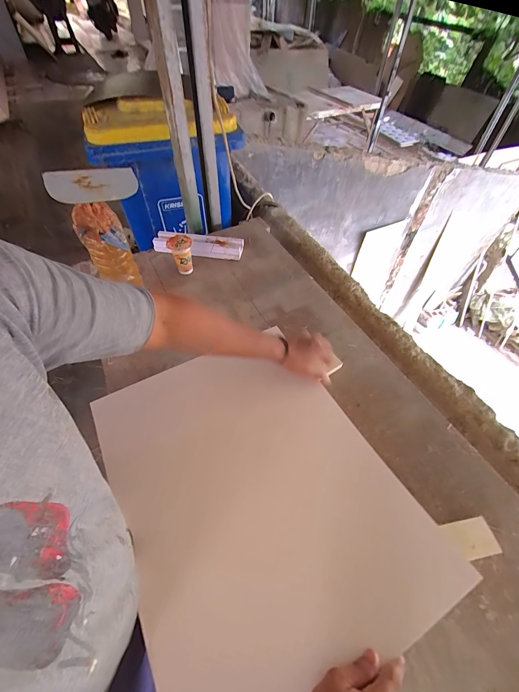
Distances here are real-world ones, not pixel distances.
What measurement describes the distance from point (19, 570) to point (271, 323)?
62.8 cm

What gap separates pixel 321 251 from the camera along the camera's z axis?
1.267 metres

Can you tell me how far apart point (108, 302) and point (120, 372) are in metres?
0.369

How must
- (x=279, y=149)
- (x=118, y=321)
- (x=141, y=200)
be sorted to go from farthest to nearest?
(x=279, y=149) > (x=141, y=200) > (x=118, y=321)

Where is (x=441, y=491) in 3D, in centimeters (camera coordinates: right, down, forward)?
(32.5, 26.0, 51.8)

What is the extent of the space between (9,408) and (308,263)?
121.4 centimetres

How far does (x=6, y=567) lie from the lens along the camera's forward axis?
192 millimetres

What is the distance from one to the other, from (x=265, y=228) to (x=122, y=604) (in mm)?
987

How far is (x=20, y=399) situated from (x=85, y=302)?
0.112 metres

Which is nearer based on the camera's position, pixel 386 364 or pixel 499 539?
pixel 499 539

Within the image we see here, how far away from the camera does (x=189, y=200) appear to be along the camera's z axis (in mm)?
917

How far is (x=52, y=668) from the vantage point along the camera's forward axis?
0.196 m

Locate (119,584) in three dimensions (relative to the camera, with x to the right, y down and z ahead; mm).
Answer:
(-145, 246, 300)

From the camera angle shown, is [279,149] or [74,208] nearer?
[74,208]

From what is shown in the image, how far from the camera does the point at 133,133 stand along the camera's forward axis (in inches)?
39.74

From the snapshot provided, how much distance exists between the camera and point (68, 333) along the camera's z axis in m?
0.287

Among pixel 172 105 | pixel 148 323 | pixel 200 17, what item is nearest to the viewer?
pixel 148 323

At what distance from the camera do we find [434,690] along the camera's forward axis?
377mm

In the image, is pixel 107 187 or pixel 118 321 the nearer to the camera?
pixel 118 321

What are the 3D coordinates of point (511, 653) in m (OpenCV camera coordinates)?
(0.345, 0.421, 0.397)

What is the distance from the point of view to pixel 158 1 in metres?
0.605

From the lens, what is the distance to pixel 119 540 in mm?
328

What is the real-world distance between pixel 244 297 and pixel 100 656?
0.706 meters
